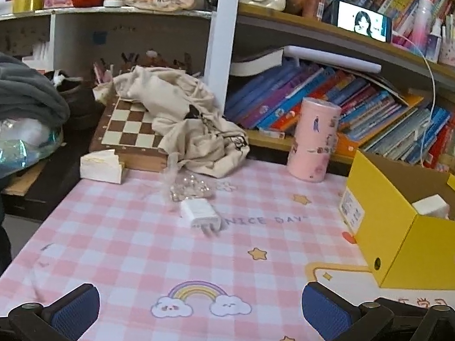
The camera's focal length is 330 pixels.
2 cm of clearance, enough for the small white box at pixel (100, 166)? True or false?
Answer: False
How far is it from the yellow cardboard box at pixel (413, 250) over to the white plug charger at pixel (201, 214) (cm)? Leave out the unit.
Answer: 29.1
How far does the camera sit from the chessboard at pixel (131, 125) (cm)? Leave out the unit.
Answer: 59.5
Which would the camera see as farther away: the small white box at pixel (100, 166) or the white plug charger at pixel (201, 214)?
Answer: small white box
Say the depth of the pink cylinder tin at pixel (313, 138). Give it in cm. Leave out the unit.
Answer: 60.7
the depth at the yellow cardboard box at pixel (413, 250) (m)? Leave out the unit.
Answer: 0.350
